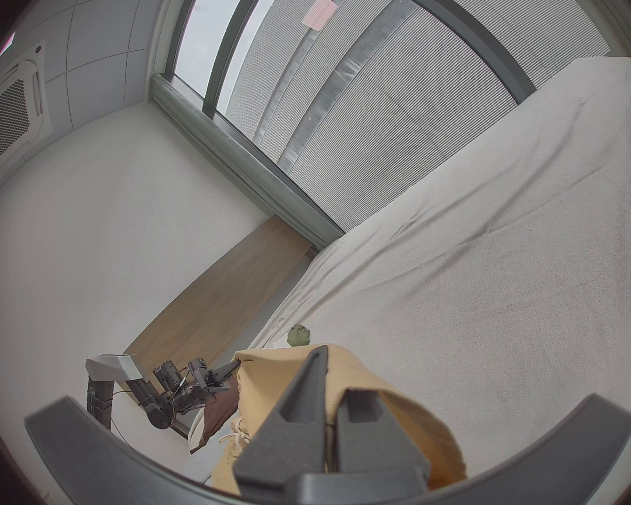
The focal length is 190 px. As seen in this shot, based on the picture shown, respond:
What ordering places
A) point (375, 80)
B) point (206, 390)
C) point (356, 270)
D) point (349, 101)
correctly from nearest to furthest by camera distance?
point (206, 390) → point (356, 270) → point (375, 80) → point (349, 101)

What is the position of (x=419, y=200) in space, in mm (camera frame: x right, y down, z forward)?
(369, -187, 610)

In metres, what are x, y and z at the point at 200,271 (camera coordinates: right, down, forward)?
(-0.719, 0.118, 1.095)

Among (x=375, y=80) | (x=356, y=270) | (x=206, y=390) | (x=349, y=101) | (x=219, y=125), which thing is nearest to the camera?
(x=206, y=390)

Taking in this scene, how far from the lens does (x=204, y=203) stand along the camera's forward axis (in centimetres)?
129.9

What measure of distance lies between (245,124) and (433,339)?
1697 millimetres

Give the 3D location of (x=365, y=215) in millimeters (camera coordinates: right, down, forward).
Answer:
(325, -239, 1200)

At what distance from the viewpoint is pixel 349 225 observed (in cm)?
131.3

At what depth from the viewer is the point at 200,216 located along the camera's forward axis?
124.0cm

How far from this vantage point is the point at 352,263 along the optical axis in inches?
27.01

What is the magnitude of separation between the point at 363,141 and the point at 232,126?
3.726 feet

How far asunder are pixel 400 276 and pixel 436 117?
854 mm

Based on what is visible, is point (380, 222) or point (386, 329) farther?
point (380, 222)

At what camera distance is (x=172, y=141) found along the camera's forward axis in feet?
4.381

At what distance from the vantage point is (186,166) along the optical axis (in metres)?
1.327

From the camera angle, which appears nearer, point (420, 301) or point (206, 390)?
point (420, 301)

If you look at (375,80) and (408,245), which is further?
(375,80)

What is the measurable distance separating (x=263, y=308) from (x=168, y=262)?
656mm

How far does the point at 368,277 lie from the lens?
1.618 ft

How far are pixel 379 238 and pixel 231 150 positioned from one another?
124.8 cm

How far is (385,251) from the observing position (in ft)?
1.723

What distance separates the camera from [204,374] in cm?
36.4

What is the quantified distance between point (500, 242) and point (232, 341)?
1157 mm
